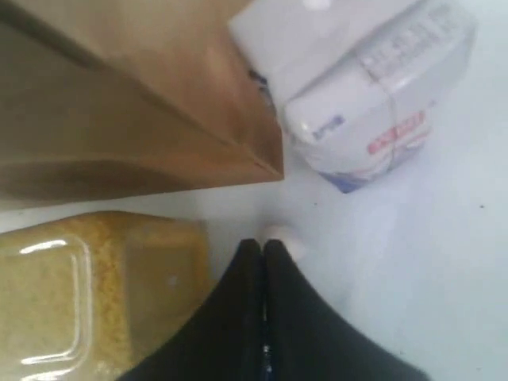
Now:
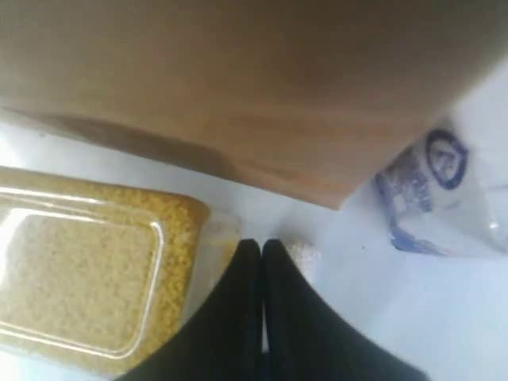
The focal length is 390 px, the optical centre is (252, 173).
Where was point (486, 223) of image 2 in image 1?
[301, 138]
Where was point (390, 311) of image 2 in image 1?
[354, 254]
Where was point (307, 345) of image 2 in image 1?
on the gripper
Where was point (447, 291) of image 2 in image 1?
[397, 217]
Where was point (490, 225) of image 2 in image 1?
[304, 139]
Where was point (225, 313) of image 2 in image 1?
on the gripper
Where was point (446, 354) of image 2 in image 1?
[416, 274]
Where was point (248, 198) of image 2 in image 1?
[202, 203]
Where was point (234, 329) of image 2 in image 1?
on the gripper
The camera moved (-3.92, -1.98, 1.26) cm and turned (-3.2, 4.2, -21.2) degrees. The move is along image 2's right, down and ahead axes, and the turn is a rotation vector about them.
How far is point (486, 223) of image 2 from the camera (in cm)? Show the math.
Same point in image 1: (301, 138)
Lens distortion: small
Corrected for the turn = (301, 138) rotated by (3.2, -4.2, 21.2) degrees = (286, 132)
Shift in x = 286 - 486 = -200 px
Pixels from centre = 286 - 252 = 34 px
Depth = (focal length · move right - pixels from centre · move ahead) / shift = (390 · (-3.92) - 34 · 1.26) / (-200) = (-1528.8 - 42.84) / (-200) = -1571.64 / (-200) = 7.9 cm
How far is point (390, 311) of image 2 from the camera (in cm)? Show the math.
Same point in image 1: (354, 254)
Lens distortion: small
Corrected for the turn = (354, 254) rotated by (3.2, -4.2, 21.2) degrees = (292, 256)
Shift in x = 292 - 390 = -98 px
Pixels from centre = 292 - 252 = 40 px
Depth = (focal length · move right - pixels from centre · move ahead) / shift = (390 · (-3.92) - 40 · 1.26) / (-98) = (-1528.8 - 50.4) / (-98) = -1579.2 / (-98) = 16.1 cm
